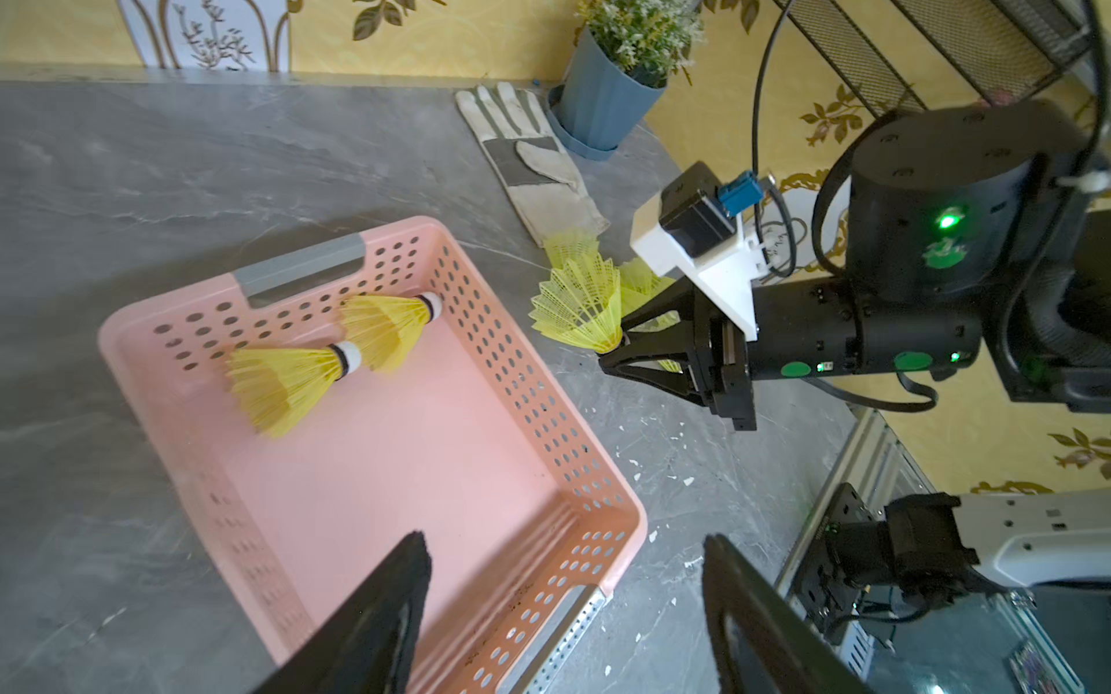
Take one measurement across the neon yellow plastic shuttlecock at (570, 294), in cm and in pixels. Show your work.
Real size ≈ 6.1 cm
Edges: (540, 286), (621, 309)
Apparent size = √((621 - 540)² + (309 - 286)²) = 84 px
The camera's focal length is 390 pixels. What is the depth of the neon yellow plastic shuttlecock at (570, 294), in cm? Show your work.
Distance = focal length · real size / apparent size = 390 · 6.1 / 84 = 28.3 cm
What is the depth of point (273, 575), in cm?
22.9
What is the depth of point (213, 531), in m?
0.188
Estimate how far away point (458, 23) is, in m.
0.509
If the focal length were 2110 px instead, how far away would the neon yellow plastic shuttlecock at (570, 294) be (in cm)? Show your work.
Distance = focal length · real size / apparent size = 2110 · 6.1 / 84 = 153.2 cm
